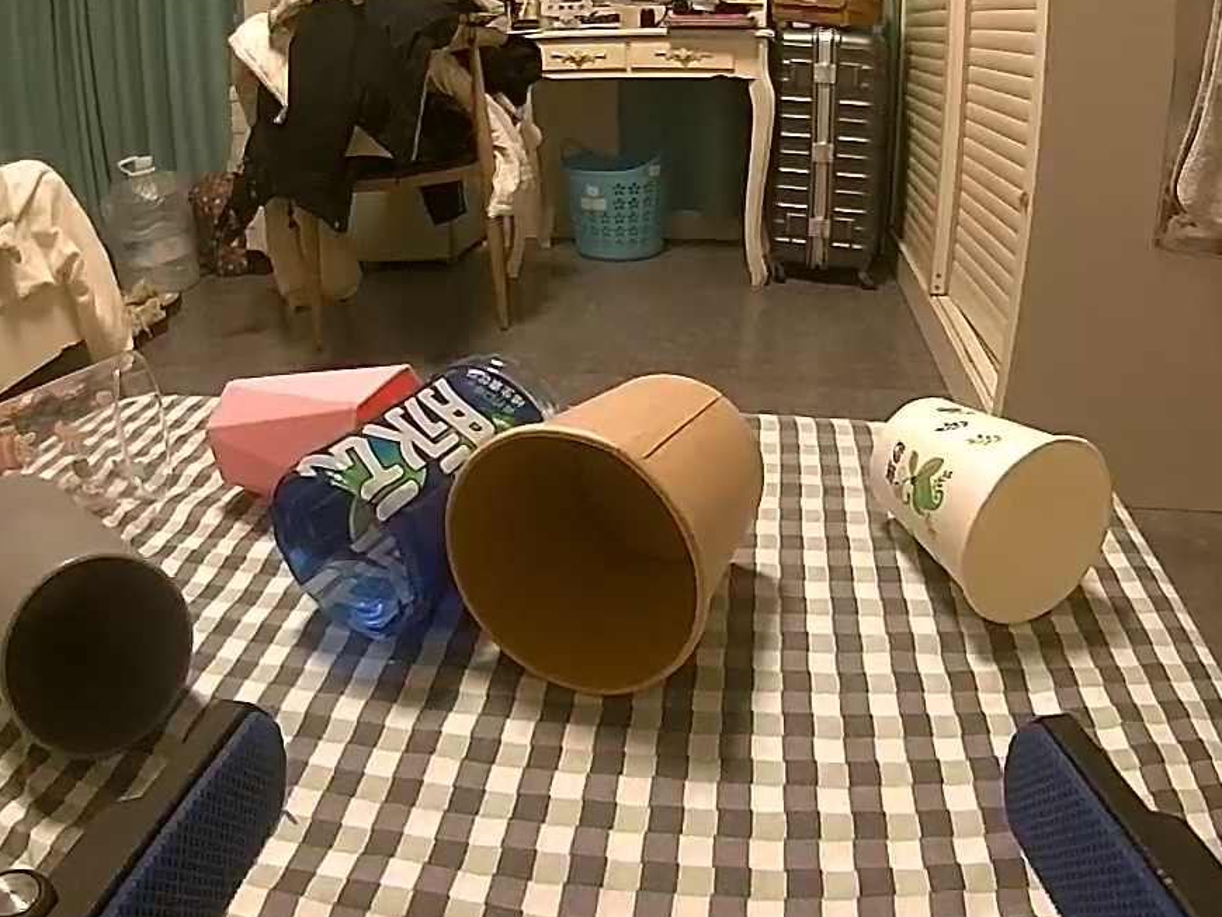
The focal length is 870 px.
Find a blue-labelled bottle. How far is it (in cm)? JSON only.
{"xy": [356, 517], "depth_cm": 25.9}
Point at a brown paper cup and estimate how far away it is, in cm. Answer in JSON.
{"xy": [597, 524], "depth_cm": 32.1}
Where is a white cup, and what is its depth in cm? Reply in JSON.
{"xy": [1012, 504], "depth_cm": 27.0}
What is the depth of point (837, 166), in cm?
215.3
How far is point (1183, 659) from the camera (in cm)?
26.7
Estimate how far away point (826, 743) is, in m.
0.248
